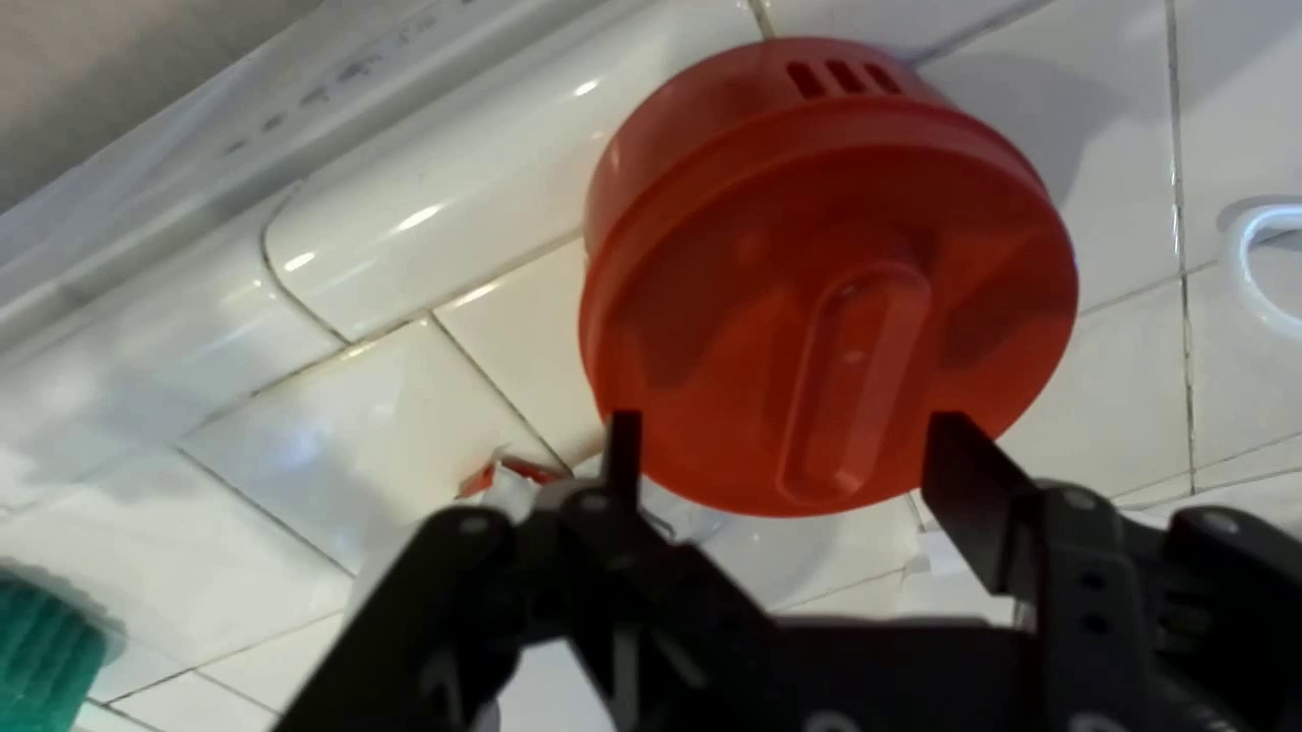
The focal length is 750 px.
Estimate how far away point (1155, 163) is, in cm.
22.3
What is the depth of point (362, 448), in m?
0.275
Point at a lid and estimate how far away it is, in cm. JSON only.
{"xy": [829, 291], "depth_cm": 15.6}
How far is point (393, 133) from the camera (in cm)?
21.4
